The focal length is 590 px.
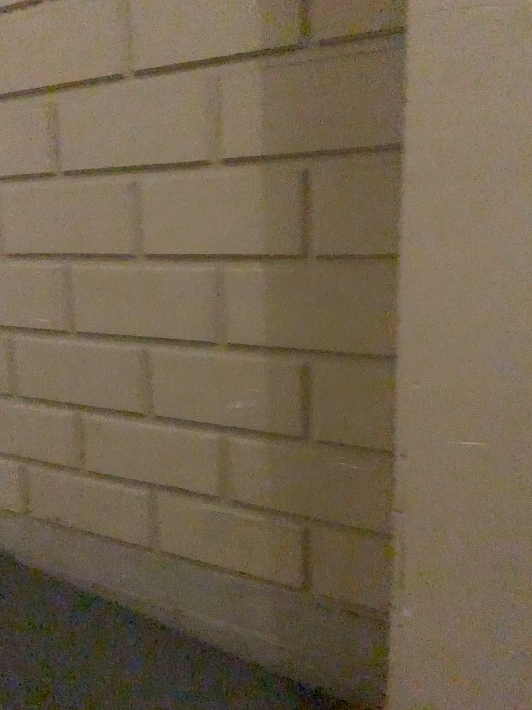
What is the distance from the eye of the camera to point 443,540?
52.8 inches

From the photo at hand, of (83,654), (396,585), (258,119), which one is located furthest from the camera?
(83,654)

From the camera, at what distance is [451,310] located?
1244mm

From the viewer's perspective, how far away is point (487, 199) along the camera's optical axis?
1169 mm

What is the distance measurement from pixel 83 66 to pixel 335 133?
37.2 inches

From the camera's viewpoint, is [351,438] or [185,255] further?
[185,255]

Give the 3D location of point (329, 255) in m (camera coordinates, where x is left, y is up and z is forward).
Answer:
(-0.19, 0.26, 1.69)

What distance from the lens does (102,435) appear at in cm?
224

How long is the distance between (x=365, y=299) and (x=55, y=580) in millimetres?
1723

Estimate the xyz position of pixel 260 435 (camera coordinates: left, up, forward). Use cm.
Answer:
(1, -29, 191)

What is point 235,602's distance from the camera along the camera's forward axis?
2.09 meters

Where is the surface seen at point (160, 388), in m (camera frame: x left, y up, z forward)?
(0.37, -0.14, 2.07)

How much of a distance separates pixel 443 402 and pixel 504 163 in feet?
1.65

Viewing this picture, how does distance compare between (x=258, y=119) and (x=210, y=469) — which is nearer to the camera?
(x=258, y=119)

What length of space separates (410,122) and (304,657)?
5.54 feet

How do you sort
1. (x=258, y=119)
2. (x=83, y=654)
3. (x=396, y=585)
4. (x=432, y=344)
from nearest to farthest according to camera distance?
(x=432, y=344) < (x=396, y=585) < (x=258, y=119) < (x=83, y=654)

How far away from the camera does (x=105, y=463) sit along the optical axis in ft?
7.43

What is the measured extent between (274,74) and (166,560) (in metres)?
1.71

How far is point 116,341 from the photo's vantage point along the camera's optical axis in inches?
83.8

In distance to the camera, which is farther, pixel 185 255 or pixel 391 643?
pixel 185 255

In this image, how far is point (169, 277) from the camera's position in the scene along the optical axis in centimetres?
197

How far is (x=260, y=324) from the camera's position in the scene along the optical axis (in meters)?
1.84

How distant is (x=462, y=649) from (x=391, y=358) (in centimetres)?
74
